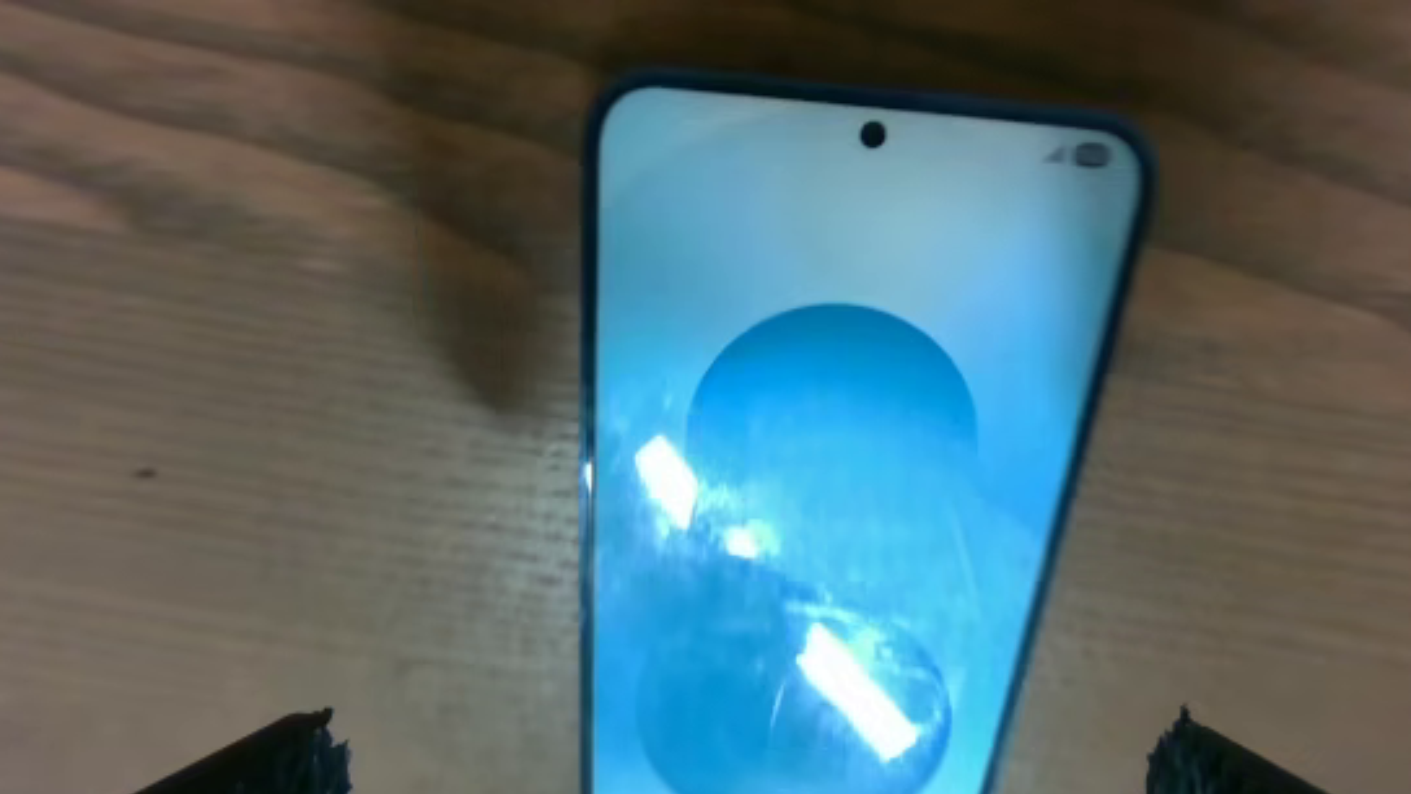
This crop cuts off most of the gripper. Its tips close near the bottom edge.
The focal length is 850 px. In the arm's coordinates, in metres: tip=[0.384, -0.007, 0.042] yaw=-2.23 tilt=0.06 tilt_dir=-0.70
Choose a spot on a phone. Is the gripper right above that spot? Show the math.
Phone: pixel (862, 247)
Spot straight below the gripper: (745, 580)
Offset right in the picture ≈ 0.014 m
Offset up in the picture ≈ 0.052 m
Picture right, in the arm's axes = (cos(yaw), sin(yaw)) = (cos(-2.23), sin(-2.23)) = (-0.612, -0.790)
Picture up, in the arm's axes = (-sin(yaw), cos(yaw)) = (0.790, -0.612)
Move = offset right × picture right + offset up × picture up = 0.014 × (-0.612, -0.790) + 0.052 × (0.790, -0.612) = (0.033, -0.043) m
Target = tip + move = (0.384, -0.007) + (0.033, -0.043) = (0.417, -0.050) m
Length of the move = √(0.033² + (-0.043)²) = 0.054 m
Lined up (within 0.02 m)? 0.054 ≥ 0.02, so no
